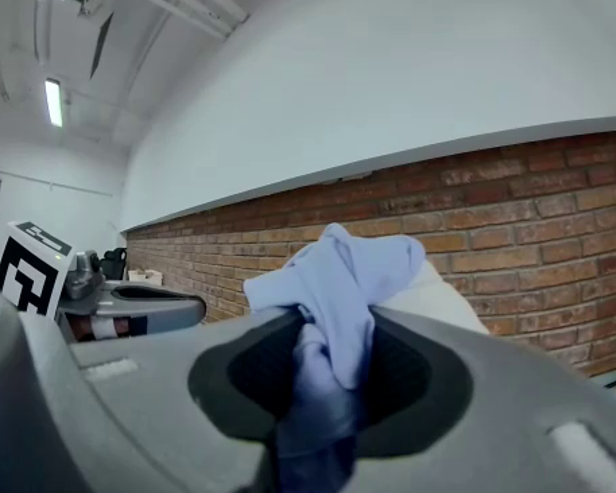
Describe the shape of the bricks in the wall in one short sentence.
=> The bricks are rectangular.
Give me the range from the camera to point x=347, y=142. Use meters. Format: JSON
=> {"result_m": 0.484}
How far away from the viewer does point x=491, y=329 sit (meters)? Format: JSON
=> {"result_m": 0.409}
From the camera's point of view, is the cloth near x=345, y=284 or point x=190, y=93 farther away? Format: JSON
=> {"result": "point x=190, y=93"}
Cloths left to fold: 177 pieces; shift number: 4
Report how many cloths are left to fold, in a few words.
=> 177 pieces
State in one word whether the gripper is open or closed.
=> Closed
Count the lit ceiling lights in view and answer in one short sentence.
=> There is one lit ceiling light in view.
